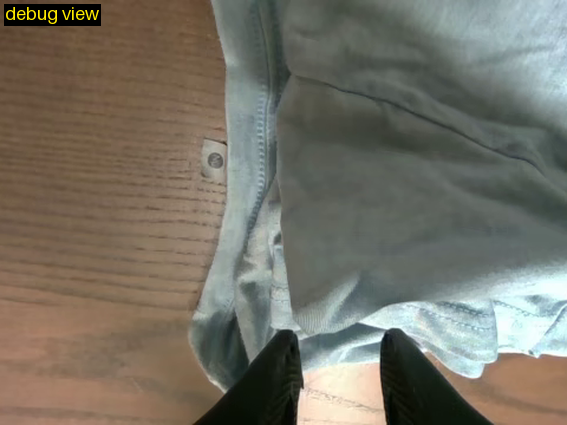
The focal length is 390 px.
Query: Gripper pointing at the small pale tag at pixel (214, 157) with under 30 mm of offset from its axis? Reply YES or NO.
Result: NO
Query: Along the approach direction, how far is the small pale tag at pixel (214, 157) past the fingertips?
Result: 81 mm or so.
